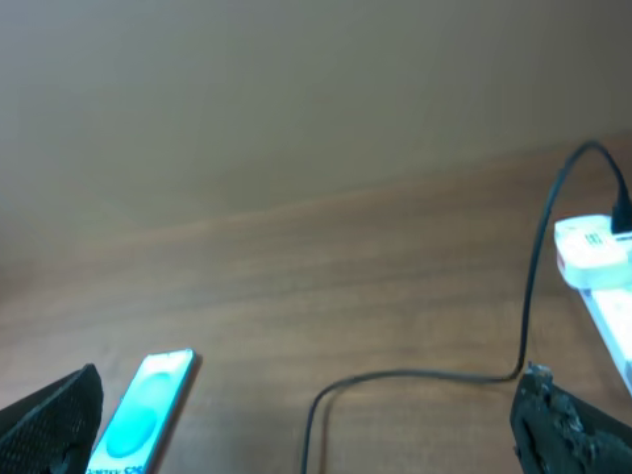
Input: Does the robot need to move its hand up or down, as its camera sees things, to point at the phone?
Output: Down.
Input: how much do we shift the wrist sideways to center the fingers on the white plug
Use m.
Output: Right 0.231 m.
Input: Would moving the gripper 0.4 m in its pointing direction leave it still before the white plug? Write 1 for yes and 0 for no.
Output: 0
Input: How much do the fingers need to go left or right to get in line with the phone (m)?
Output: Left 0.160 m.
